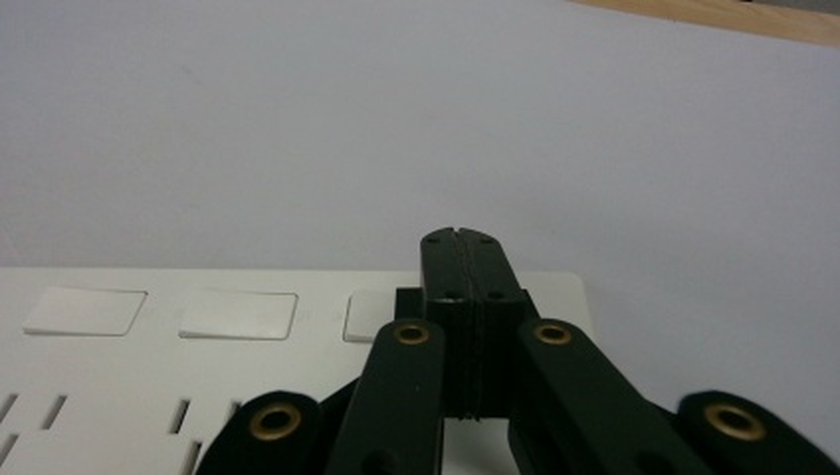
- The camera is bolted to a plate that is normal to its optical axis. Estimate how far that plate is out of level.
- 39 degrees.
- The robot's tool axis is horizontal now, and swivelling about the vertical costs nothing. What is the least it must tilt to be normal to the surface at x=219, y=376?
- 90 degrees.
